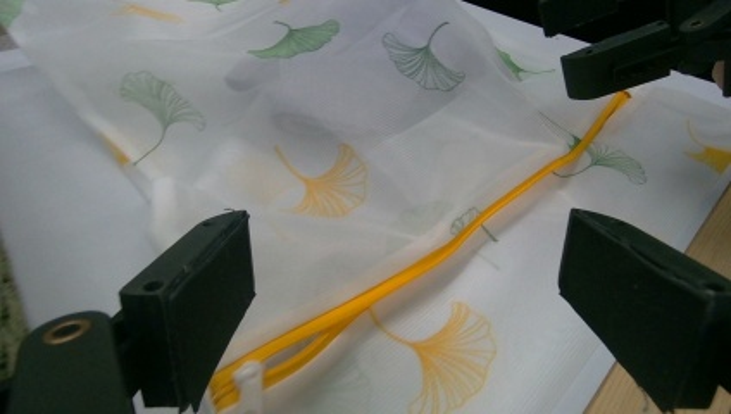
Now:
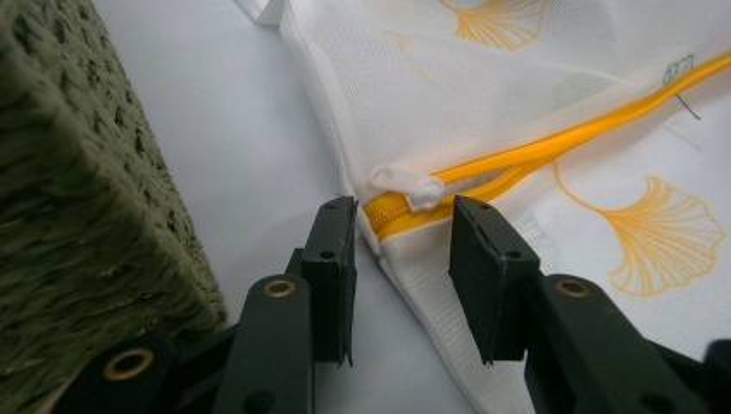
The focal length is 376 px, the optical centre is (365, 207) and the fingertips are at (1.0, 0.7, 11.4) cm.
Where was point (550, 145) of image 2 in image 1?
[354, 306]
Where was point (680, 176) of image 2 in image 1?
[478, 297]
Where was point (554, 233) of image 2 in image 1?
[370, 373]
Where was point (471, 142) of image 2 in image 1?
[290, 312]
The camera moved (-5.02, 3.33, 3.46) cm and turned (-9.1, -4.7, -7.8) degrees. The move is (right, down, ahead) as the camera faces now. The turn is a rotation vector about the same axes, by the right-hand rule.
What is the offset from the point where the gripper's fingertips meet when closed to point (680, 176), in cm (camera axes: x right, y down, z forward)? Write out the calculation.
Same point in image 1: (478, 297)
Lens distortion: small
Corrected for the turn = (478, 297) rotated by (9.1, 4.7, 7.8) degrees = (499, 254)
Parallax in x = 499 − 680 = -181 px
Pixels from centre = 499 − 365 = 134 px
Depth = (focal length × move right − pixels from centre × move ahead) / parallax = (376 × (-5.02) − 134 × 3.46) / (-181) = (-1887.52 − 463.64) / (-181) = -2351.16 / (-181) = 13.0 cm
Right of the camera = (x − centre x) × depth / focal length = (680 − 365) × 13.0 / 376 = 10.9 cm
Down from the camera = (y − centre y) × depth / focal length = (176 − 207) × 13.0 / 376 = -1.1 cm
Offset = (right, down, depth) − fingertips = (10.9, -1.1, 13.0) − (1.0, 0.7, 11.4) = (9.9, -1.8, 1.6) cm
Would the fingertips close on that exact spot? no
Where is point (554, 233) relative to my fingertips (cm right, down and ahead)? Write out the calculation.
Same point in image 1: (370, 373)
Lens distortion: small
Corrected for the turn = (370, 373) rotated by (9.1, 4.7, 7.8) degrees = (382, 307)
Parallax in x = 382 − 554 = -172 px
Pixels from centre = 382 − 365 = 17 px
Depth = (focal length × move right − pixels from centre × move ahead) / parallax = (376 × (-5.02) − 17 × 3.46) / (-172) = (-1887.52 − 58.82) / (-172) = -1946.34 / (-172) = 11.3 cm
Right of the camera = (x − centre x) × depth / focal length = (554 − 365) × 11.3 / 376 = 5.7 cm
Down from the camera = (y − centre y) × depth / focal length = (233 − 207) × 11.3 / 376 = 0.8 cm
Offset = (right, down, depth) − fingertips = (5.7, 0.8, 11.3) − (1.0, 0.7, 11.4) = (4.7, 0.1, -0.1) cm
Would the fingertips close on that exact spot? maybe
